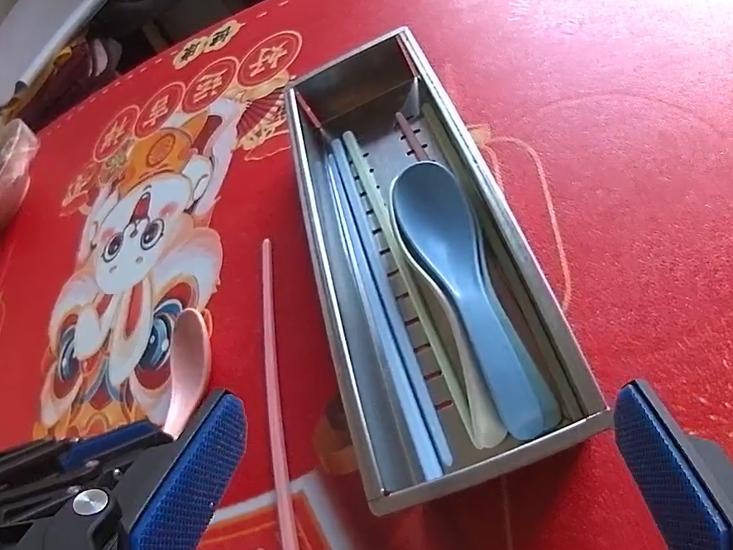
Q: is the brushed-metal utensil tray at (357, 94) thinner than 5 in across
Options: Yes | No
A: Yes
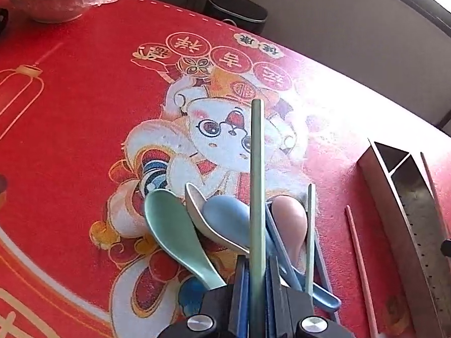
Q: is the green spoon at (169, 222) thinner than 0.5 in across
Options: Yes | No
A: No
